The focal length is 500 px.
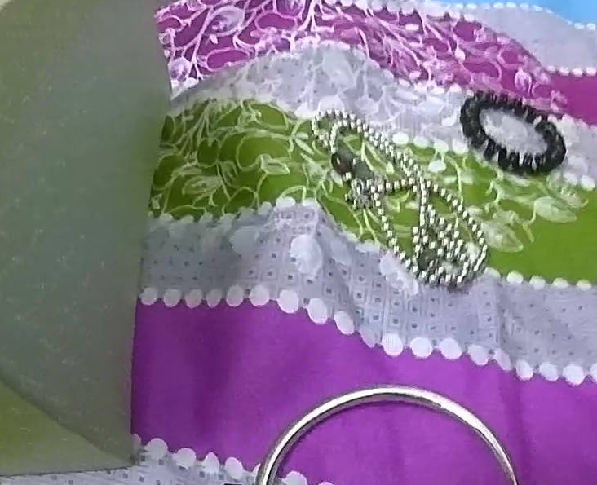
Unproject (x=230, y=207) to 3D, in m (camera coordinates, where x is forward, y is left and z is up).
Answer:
(0.185, 0.025, 0.013)

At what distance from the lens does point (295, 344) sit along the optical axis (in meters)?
0.139

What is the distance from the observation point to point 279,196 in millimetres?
171

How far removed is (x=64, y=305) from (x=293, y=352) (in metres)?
0.064

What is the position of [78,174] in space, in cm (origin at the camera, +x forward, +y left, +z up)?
(12.3, 5.8, 2.0)

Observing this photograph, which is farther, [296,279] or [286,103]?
[286,103]

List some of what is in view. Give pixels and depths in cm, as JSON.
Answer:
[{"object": "striped cloth", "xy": [562, 403], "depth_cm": 13.2}]

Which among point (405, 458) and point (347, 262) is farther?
point (347, 262)

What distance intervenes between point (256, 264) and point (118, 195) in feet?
0.166

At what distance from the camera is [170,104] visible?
0.231 metres

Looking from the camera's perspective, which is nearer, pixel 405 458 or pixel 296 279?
pixel 405 458

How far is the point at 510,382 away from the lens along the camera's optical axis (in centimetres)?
13.8

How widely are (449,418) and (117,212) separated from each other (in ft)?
0.389

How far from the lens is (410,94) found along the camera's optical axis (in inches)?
9.30

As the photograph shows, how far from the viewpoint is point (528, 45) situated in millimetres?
281

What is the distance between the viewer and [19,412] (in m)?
0.090

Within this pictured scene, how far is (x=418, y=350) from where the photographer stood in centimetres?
14.4

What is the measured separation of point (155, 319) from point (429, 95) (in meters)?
0.166
